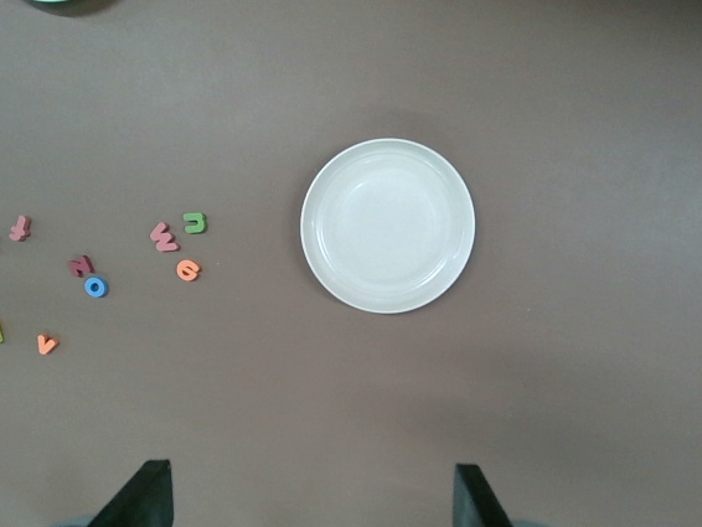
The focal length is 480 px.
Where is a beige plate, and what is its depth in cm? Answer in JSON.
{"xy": [388, 223], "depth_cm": 56.6}
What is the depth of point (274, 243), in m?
0.58
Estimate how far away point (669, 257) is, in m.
0.57
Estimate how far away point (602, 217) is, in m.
0.56
